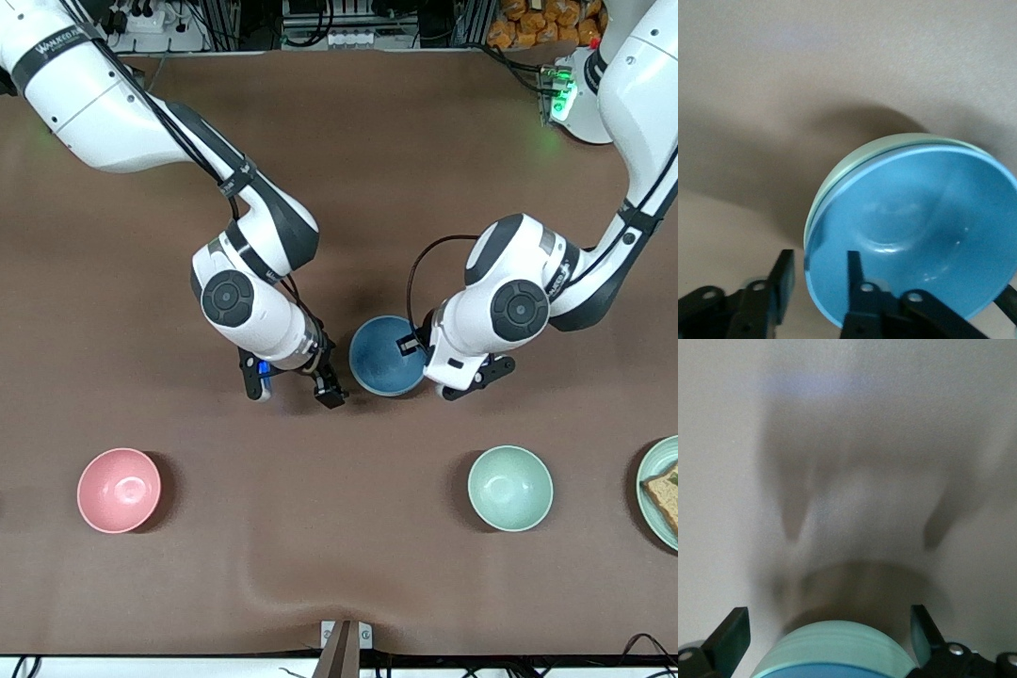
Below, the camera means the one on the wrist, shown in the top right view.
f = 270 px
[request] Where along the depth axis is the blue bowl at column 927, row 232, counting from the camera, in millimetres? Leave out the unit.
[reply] 206
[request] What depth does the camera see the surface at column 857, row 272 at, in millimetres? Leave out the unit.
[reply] 134
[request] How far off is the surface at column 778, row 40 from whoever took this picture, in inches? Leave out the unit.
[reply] 6.4
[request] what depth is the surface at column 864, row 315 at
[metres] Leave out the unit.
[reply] 0.094
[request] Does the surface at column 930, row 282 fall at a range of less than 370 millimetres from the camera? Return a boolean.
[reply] True
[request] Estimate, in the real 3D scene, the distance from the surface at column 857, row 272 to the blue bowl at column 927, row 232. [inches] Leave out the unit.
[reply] 3.6
